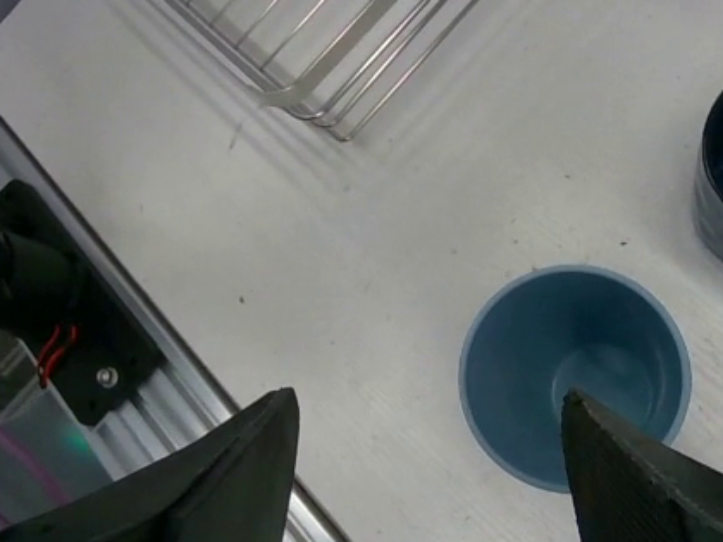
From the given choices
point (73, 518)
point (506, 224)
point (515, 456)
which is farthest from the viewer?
point (506, 224)

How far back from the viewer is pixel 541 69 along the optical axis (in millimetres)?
420

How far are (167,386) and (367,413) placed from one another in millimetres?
139

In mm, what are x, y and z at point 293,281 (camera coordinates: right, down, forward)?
(-43, 7, 443)

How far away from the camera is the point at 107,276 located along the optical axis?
0.488m

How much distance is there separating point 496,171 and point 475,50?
86 millimetres

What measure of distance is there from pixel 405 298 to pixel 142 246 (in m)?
0.200

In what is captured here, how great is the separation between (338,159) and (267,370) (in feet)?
0.476

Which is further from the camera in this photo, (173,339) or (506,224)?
(173,339)

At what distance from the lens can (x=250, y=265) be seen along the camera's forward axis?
457 mm

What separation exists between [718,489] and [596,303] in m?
0.187

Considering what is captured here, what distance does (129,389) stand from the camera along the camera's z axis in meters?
0.452

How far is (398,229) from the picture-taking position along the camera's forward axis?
0.426 meters

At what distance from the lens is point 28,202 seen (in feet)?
1.710

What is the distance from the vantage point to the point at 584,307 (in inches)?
10.69

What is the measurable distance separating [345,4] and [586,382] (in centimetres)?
31.1

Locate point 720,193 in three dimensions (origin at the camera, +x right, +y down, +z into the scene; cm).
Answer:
(15.9, -3.5, 28.6)

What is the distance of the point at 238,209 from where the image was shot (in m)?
0.472

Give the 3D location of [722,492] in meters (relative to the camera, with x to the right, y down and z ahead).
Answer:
(0.047, 0.029, 0.081)

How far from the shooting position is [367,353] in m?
0.411

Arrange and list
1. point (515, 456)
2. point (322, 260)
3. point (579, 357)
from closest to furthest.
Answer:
point (515, 456) < point (579, 357) < point (322, 260)

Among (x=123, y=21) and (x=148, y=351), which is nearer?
(x=148, y=351)

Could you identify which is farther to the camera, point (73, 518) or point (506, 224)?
point (506, 224)
